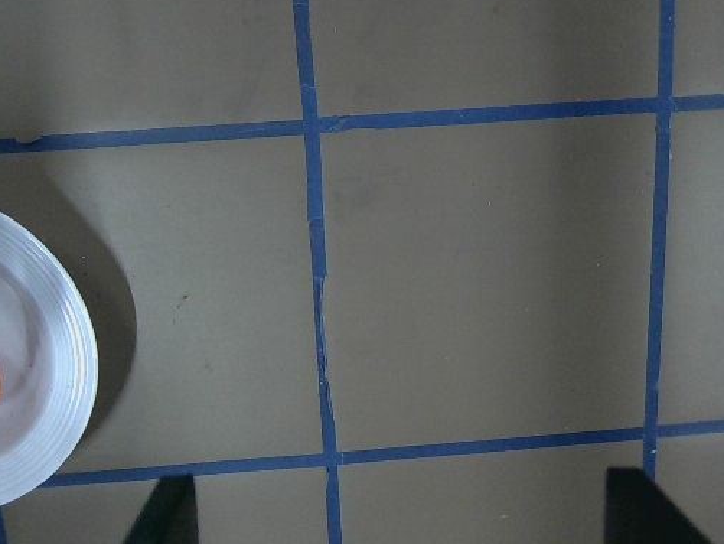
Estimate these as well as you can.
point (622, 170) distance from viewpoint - 45cm.
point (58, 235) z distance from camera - 44cm.
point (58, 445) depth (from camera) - 44cm.
